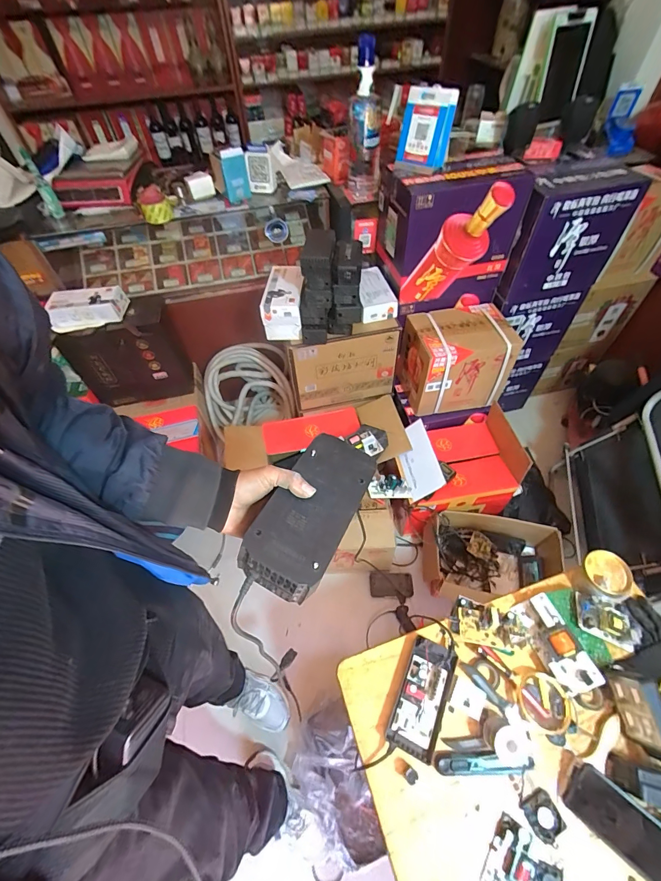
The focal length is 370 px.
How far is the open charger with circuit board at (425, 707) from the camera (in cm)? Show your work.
Edges: (438, 643), (406, 753)
True span ≈ 21.0 cm
Span in the image = sqrt((438 - 406)^2 + (753 - 643)^2) = 115 px
Depth = focal length * true span / span in the image = 370 * 21.0 / 115 = 67.6 cm
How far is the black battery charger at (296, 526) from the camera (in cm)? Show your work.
Edges: (349, 443), (263, 587)
True span ≈ 21.9 cm
Span in the image = sqrt((349 - 263)^2 + (587 - 443)^2) = 168 px
Depth = focal length * true span / span in the image = 370 * 21.9 / 168 = 48.2 cm
